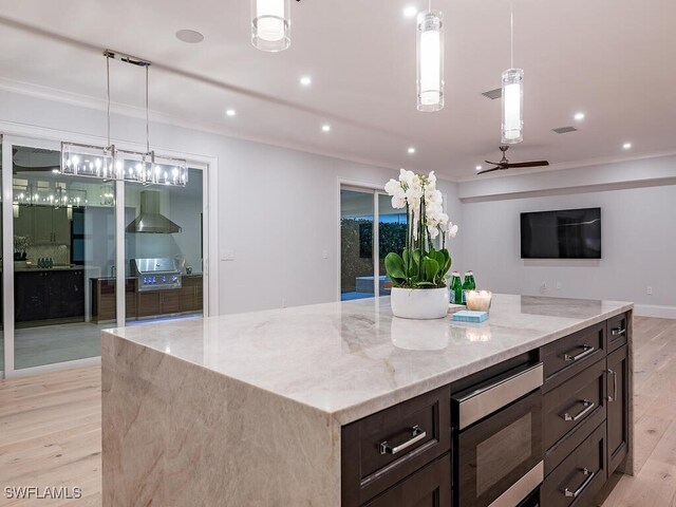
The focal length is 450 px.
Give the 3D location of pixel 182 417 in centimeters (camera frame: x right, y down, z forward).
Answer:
(-41, 44, 119)

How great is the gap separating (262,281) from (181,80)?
2645mm

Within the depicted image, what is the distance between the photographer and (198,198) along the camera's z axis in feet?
17.1

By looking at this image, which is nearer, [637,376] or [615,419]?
[615,419]

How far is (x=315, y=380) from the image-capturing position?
986 mm

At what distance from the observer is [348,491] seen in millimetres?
828

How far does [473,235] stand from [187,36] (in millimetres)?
7246

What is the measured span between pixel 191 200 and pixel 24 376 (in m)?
2.35

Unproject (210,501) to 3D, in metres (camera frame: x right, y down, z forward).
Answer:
(-0.31, 0.60, 1.08)

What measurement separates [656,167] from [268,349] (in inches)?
300

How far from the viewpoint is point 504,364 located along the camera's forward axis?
133 centimetres

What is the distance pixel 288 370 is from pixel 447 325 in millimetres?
798

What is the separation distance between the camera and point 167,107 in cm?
456

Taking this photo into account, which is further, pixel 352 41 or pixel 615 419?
pixel 352 41

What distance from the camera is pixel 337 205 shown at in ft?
22.0

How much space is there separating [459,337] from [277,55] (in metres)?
2.74

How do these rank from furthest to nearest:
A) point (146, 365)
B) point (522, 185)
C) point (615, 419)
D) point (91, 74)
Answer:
point (522, 185)
point (91, 74)
point (615, 419)
point (146, 365)

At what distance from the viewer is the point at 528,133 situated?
5.67 metres

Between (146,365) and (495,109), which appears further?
(495,109)

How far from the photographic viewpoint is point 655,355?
15.3 feet

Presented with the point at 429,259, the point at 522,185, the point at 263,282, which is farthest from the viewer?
the point at 522,185

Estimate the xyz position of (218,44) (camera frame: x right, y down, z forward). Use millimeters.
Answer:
(-859, -1495, 3211)

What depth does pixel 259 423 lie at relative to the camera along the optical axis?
0.95 metres
